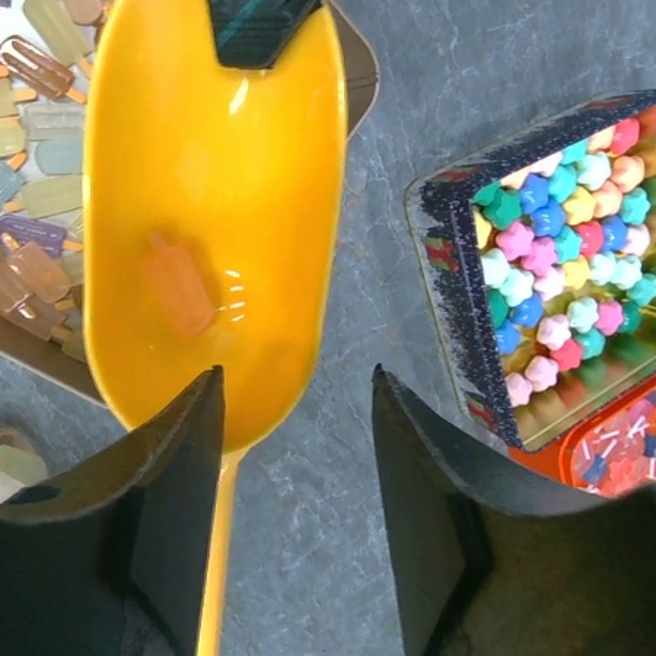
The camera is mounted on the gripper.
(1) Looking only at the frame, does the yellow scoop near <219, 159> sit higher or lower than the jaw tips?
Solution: higher
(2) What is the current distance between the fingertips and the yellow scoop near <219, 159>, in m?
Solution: 0.063 m
